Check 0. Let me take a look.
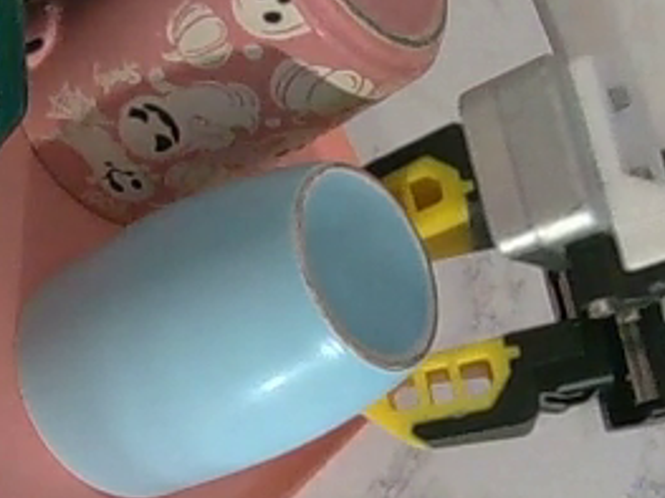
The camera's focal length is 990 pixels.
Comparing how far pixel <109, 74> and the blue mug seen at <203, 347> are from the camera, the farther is pixel <109, 74>.
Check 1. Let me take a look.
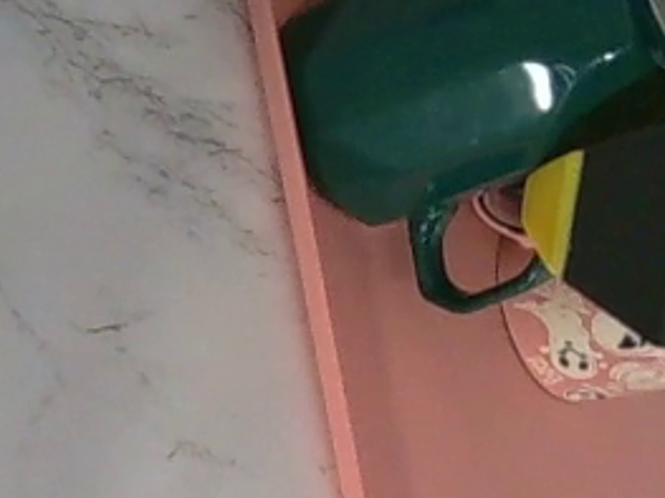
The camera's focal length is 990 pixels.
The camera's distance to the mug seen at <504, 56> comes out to 0.282 meters.
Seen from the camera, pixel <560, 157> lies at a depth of 0.287 meters.
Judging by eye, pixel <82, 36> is 0.282 meters from the camera.
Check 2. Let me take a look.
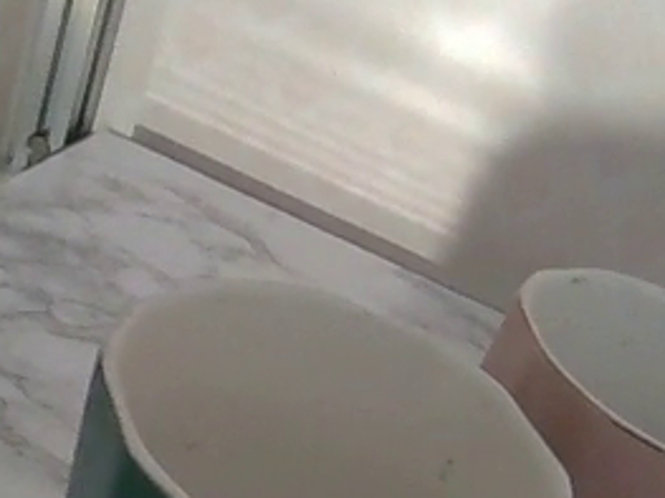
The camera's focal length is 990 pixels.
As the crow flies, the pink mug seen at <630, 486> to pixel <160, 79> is 0.409 meters.
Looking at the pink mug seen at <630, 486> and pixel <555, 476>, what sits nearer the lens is pixel <555, 476>.
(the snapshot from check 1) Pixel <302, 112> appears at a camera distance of 0.322 meters.
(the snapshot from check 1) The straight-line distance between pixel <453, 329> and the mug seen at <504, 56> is 0.122 meters.
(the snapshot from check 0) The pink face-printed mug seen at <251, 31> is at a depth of 0.273 meters.
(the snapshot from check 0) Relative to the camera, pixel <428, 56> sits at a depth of 0.296 meters.
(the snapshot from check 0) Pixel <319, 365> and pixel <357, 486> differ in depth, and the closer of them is pixel <319, 365>.
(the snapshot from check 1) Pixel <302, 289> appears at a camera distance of 0.322 meters.
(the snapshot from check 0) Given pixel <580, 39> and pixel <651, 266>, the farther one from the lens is pixel <580, 39>.
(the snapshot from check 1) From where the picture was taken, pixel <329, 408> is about 0.307 meters away.
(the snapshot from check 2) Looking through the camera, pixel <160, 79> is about 0.556 meters away.
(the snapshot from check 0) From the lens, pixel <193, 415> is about 0.259 meters away.
